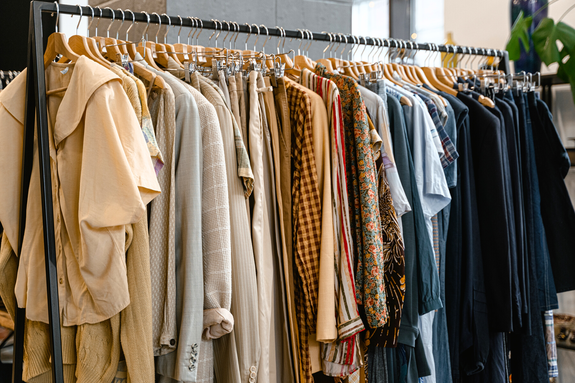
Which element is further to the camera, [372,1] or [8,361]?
[372,1]

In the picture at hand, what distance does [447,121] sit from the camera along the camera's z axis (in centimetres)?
160

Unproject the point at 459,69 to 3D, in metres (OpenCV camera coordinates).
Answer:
(0.73, -0.52, 2.01)

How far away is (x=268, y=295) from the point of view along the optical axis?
124cm

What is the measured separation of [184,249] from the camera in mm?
1064

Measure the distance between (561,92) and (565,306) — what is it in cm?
112

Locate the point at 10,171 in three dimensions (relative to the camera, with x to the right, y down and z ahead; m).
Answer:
(-0.64, -0.05, 1.10)

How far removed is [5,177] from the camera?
1.09 m

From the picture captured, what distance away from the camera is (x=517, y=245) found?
1689 millimetres

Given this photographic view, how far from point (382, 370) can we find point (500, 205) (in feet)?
2.20

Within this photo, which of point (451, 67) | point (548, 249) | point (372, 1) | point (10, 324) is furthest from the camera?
point (372, 1)

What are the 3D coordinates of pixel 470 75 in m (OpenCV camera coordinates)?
(0.77, -0.49, 1.98)

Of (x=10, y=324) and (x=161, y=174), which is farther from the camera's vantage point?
(x=10, y=324)

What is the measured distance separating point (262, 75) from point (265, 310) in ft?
2.19

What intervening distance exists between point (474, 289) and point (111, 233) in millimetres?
1208

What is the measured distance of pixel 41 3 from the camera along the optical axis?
1.06 m

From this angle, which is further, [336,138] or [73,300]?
[336,138]

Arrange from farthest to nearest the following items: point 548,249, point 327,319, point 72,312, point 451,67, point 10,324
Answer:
point 451,67
point 548,249
point 10,324
point 327,319
point 72,312

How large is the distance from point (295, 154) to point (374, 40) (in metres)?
0.60

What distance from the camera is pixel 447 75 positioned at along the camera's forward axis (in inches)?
77.9

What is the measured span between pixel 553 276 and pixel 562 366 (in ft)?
3.43

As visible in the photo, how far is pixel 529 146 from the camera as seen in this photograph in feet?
5.84

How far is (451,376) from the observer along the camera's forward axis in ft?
5.18
